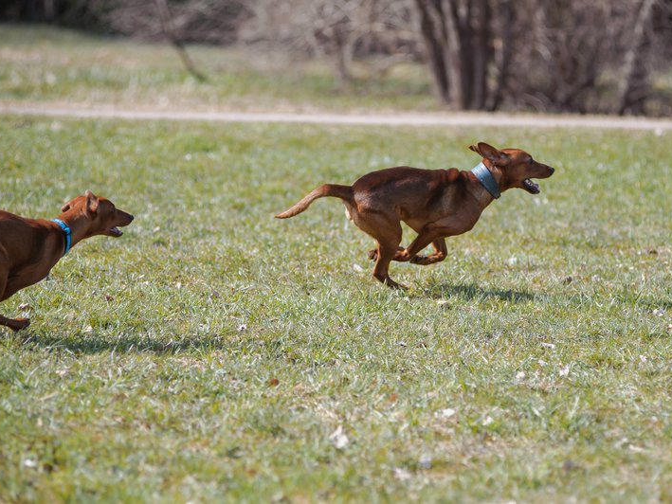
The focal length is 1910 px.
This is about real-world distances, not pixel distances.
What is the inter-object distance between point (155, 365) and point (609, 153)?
61.4ft

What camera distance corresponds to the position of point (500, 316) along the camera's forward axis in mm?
13837

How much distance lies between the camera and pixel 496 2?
42.8 meters

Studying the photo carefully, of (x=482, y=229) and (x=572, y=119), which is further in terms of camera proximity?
(x=572, y=119)

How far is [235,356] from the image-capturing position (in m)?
11.9

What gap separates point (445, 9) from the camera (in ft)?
136

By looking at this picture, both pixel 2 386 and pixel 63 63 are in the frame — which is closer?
pixel 2 386

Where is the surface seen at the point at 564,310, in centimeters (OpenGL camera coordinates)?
(171, -44, -1430)

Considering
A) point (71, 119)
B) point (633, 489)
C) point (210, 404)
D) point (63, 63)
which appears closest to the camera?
point (633, 489)

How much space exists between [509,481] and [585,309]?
18.5ft

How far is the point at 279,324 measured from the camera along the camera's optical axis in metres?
13.2

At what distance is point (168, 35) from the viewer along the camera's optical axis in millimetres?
54965

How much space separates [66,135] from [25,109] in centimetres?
680

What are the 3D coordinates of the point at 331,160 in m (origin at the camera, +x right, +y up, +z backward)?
(-0.07, 1.31, -27.39)

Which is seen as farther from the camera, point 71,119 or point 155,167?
point 71,119

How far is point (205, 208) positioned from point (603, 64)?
914 inches

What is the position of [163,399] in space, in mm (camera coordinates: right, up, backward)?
(-949, -811, -10499)

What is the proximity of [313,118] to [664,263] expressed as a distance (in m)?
19.9

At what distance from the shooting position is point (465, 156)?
28.8 m

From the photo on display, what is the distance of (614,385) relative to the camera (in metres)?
11.2

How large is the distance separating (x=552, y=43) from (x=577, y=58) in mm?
945

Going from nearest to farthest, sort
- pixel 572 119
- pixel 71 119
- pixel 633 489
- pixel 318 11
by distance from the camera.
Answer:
pixel 633 489 < pixel 71 119 < pixel 572 119 < pixel 318 11

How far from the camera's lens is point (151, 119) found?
33.6 metres
